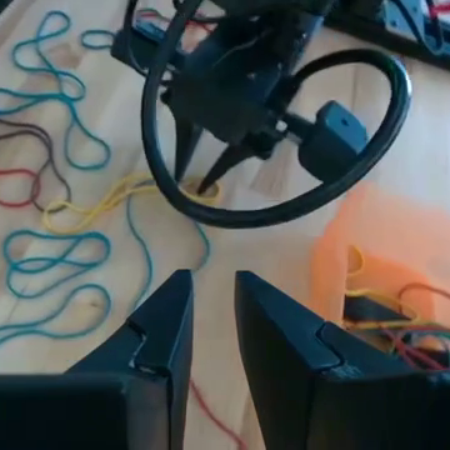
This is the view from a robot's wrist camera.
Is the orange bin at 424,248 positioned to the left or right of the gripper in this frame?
Right, judging by the image.
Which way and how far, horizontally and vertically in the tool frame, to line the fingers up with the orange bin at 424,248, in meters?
It's 0.185 m right and 0.081 m down.
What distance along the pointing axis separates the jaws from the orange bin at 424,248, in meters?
Estimated 0.208 m.
